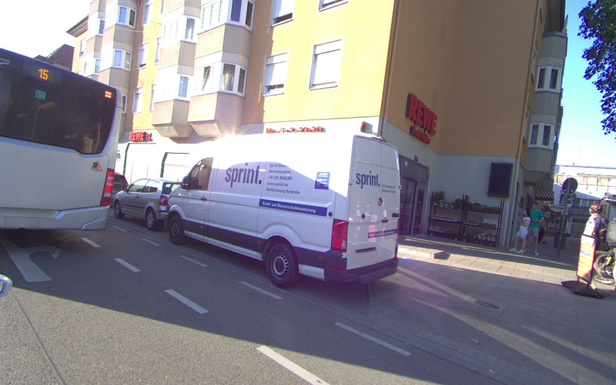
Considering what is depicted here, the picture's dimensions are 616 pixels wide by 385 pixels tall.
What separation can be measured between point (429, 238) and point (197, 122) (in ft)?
36.7

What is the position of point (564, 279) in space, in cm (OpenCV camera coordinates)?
(594, 176, 737)

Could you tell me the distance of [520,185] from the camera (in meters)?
15.6

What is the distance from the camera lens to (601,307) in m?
5.61

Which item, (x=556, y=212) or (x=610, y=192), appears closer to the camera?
(x=556, y=212)

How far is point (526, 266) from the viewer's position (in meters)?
8.65

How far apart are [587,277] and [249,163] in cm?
707

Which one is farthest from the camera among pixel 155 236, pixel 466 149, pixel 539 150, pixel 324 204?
pixel 539 150

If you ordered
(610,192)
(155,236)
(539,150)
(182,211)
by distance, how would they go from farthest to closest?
1. (610,192)
2. (539,150)
3. (155,236)
4. (182,211)

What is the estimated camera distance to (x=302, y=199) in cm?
506

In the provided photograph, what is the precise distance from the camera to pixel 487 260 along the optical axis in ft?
28.7

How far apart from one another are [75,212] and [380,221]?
5.25m

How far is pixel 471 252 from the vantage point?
10.1 meters

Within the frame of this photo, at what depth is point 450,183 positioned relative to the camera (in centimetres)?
1448

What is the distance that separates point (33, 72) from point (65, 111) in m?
0.65

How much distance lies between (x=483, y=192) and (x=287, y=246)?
457 inches

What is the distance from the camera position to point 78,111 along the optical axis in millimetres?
5377

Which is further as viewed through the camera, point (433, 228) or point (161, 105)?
point (161, 105)

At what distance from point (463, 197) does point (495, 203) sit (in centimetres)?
126

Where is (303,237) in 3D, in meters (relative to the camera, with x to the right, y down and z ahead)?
(-0.10, 0.54, 4.94)

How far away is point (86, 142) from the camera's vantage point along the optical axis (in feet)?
18.3

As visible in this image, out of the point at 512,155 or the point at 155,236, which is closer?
the point at 155,236

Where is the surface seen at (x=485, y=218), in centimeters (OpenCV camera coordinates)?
(741, 71, 1331)
